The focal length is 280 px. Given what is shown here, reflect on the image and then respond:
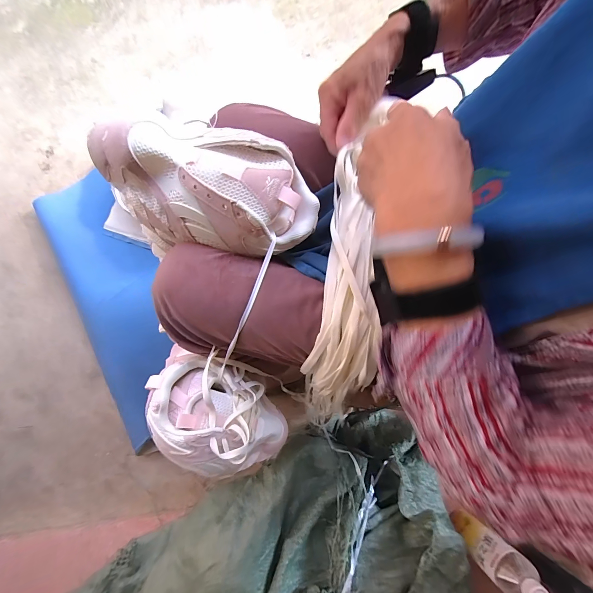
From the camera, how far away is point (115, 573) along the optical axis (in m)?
0.552

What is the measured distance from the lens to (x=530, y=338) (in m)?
0.205

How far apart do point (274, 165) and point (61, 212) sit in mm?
940

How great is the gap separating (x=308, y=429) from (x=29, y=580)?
0.664 meters

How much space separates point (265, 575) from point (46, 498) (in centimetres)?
57.2

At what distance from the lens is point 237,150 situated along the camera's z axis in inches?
11.66

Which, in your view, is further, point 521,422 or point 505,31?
point 505,31

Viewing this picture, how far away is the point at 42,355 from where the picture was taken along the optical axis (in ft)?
2.469

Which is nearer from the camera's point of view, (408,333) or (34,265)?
(408,333)

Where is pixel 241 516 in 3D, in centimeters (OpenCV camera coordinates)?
(-8.9, 35.4, 45.4)

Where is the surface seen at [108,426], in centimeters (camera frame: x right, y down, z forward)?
(-46.2, 32.0, 69.2)

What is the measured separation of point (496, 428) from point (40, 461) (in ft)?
3.081

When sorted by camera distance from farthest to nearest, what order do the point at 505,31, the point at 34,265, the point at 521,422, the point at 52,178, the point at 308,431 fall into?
the point at 52,178 → the point at 34,265 → the point at 308,431 → the point at 505,31 → the point at 521,422

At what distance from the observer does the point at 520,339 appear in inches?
8.30

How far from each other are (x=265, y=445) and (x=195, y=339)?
0.686ft

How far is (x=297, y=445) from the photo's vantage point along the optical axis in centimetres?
54.0

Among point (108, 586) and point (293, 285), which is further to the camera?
point (108, 586)

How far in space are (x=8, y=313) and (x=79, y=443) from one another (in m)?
0.445

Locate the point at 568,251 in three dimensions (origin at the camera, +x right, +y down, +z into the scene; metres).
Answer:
(0.155, -0.026, 0.160)

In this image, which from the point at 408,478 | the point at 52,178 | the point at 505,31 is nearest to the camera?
the point at 505,31

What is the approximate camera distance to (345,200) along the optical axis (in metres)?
0.336

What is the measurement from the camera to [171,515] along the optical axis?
2.007 ft

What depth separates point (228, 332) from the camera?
12.75 inches
